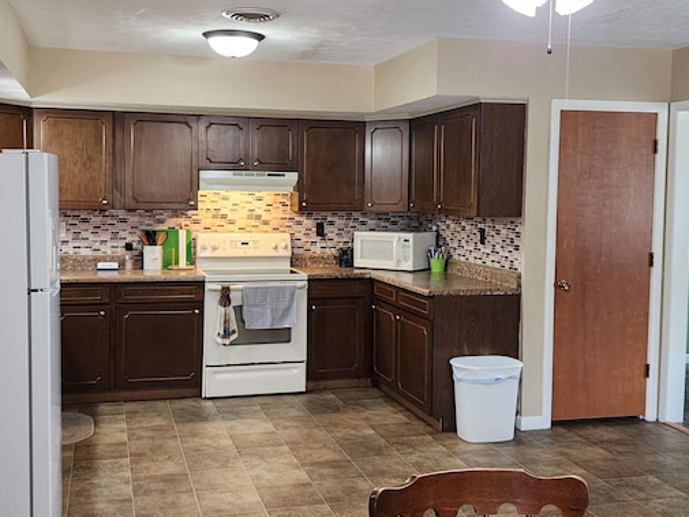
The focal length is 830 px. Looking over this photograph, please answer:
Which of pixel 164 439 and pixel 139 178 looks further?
pixel 139 178

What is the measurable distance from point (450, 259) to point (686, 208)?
170cm

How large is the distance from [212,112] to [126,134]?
627 mm

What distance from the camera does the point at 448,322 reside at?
5056 mm

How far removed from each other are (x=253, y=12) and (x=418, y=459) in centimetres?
253

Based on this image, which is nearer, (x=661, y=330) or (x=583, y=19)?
(x=583, y=19)

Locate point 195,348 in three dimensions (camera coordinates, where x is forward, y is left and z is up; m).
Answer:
(5.74, 1.04, -0.63)

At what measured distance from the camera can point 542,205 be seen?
5.11m

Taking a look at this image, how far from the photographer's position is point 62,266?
6027mm

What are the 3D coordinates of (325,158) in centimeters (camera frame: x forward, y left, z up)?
(624, 14, 75)

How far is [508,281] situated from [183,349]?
226cm

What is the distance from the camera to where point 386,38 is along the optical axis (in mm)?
4870

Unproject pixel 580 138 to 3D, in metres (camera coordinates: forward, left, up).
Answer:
(5.16, -1.46, 0.74)

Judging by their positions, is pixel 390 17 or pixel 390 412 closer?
pixel 390 17

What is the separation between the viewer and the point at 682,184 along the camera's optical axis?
17.3 feet

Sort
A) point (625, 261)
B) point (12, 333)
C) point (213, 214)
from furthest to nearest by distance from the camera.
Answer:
point (213, 214), point (625, 261), point (12, 333)

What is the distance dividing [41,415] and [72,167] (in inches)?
115

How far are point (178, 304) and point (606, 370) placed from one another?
2.87m

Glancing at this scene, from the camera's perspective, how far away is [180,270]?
5.99 meters

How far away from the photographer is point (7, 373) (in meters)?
3.11

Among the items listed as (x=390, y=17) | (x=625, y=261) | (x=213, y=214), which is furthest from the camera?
(x=213, y=214)

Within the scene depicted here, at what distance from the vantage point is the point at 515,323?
5.17 m

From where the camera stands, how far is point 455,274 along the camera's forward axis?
6.00 m
